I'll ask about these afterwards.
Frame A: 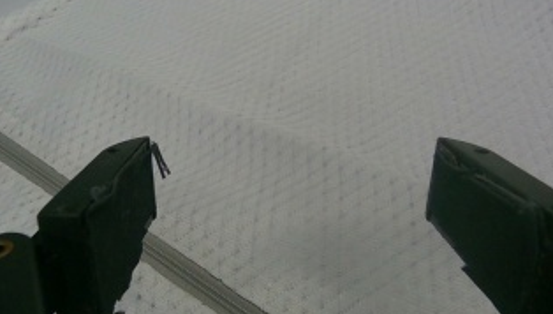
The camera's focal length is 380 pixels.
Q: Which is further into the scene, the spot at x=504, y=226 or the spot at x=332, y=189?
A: the spot at x=332, y=189
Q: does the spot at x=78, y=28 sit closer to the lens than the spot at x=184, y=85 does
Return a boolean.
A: false
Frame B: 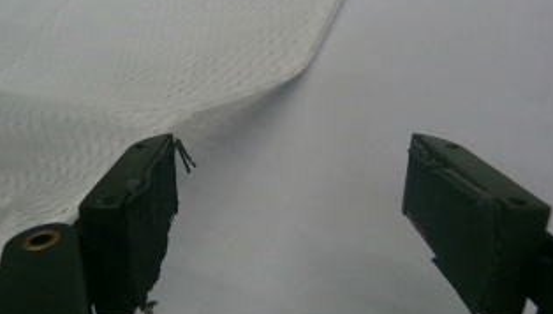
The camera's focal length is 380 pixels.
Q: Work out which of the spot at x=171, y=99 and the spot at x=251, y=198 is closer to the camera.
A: the spot at x=251, y=198
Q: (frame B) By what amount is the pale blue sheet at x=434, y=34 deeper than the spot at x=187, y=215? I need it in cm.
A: approximately 3.4 cm
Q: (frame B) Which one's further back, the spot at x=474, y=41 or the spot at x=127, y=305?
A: the spot at x=474, y=41
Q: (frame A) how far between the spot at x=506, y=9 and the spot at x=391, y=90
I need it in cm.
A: approximately 9.3 cm
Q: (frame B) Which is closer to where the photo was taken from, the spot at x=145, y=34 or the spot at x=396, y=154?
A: the spot at x=396, y=154
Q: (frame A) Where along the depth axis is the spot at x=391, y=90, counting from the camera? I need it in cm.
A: approximately 19.8 cm
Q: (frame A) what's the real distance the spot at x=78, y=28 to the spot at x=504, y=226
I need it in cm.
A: approximately 26.9 cm
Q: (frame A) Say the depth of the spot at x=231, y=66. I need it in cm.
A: approximately 21.8 cm
